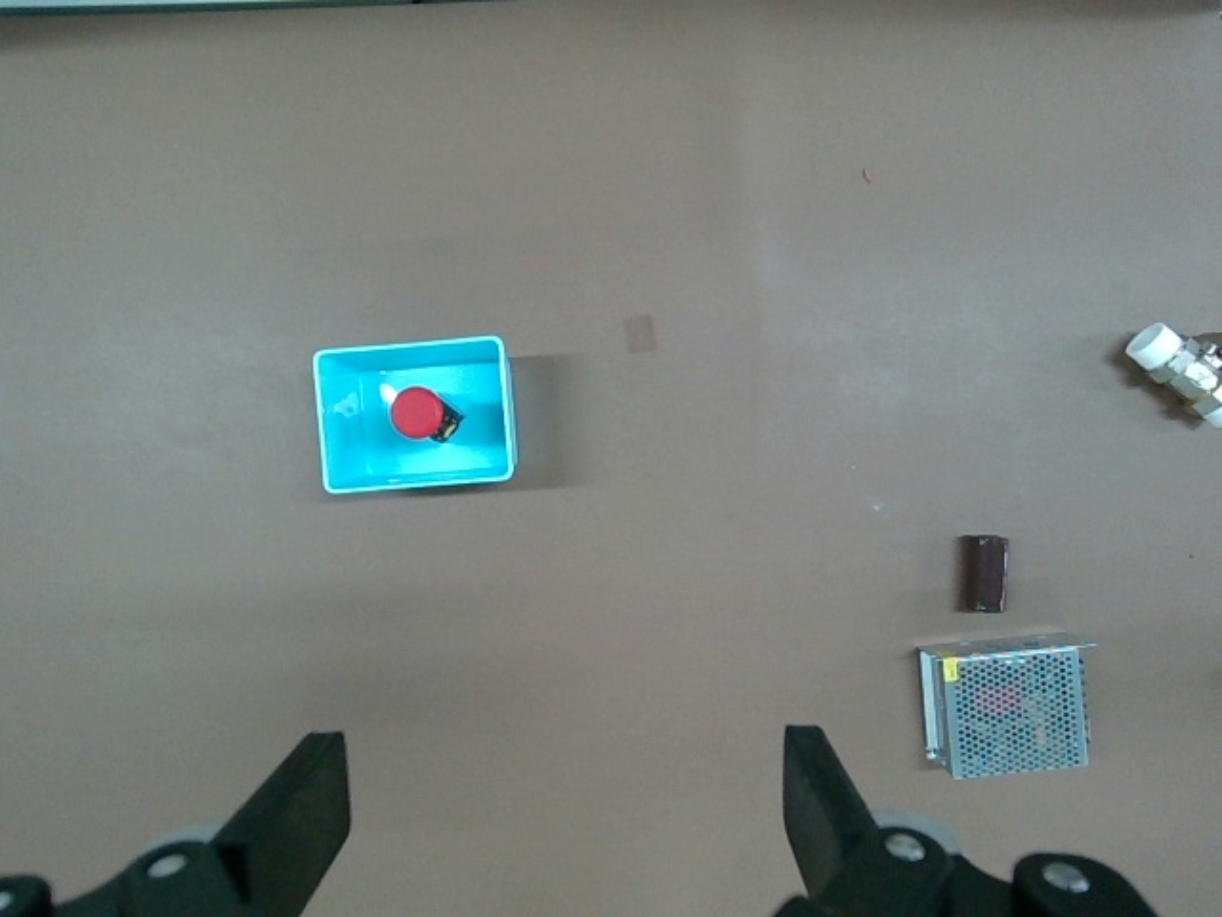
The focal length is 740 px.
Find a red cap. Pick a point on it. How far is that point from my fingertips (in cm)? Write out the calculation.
Where the fingertips would meet: at (570, 746), depth ≈ 16.4 cm
Red cap: at (417, 411), depth ≈ 54.3 cm
Ahead = object depth - fingertip depth = 54.3 - 16.4 = 37.9 cm
Right of the fingertips ≈ -13.6 cm
Down from the fingertips ≈ -10.3 cm
Distance = √(ahead² + right² + down²) = √(37.9² + (-13.6)² + (-10.3)²) = 41.6 cm
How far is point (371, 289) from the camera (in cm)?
62.2
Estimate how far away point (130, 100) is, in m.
0.621
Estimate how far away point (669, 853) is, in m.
0.628
